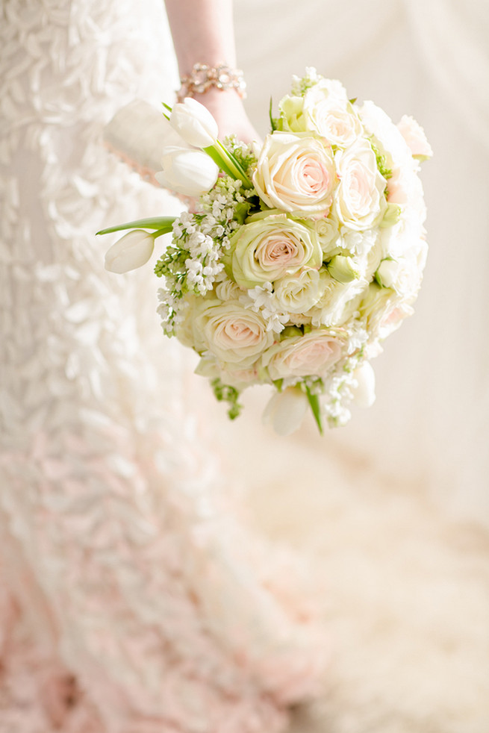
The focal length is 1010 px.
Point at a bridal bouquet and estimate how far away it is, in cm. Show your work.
Location: (289, 248)
Endpoints: (268, 418), (325, 80)
Size in pixels = sqrt((325 - 268)**2 + (418 - 80)**2) = 343 px
Actual size ~ 27.8 cm
Distance = focal length * actual size / size in pixels = 1010 * 27.8 / 343 = 81.9 cm
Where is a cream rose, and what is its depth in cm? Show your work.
Location: (272, 249)
Endpoints: (231, 261), (318, 238)
Size in pixels = sqrt((318 - 231)**2 + (261 - 238)**2) = 90 px
Actual size ~ 7.0 cm
Distance = focal length * actual size / size in pixels = 1010 * 7.0 / 90 = 78.6 cm
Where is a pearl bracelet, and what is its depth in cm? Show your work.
Location: (211, 80)
Endpoints: (181, 83), (243, 78)
Size in pixels = sqrt((243 - 181)**2 + (83 - 78)**2) = 62 px
Actual size ~ 5.9 cm
Distance = focal length * actual size / size in pixels = 1010 * 5.9 / 62 = 96.1 cm
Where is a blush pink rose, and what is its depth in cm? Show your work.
Location: (296, 174)
Endpoints: (268, 135), (325, 215)
Size in pixels = sqrt((325 - 268)**2 + (215 - 135)**2) = 98 px
Actual size ~ 7.6 cm
Distance = focal length * actual size / size in pixels = 1010 * 7.6 / 98 = 78.3 cm
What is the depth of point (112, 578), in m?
1.175
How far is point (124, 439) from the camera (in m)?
1.118
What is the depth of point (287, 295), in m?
0.799
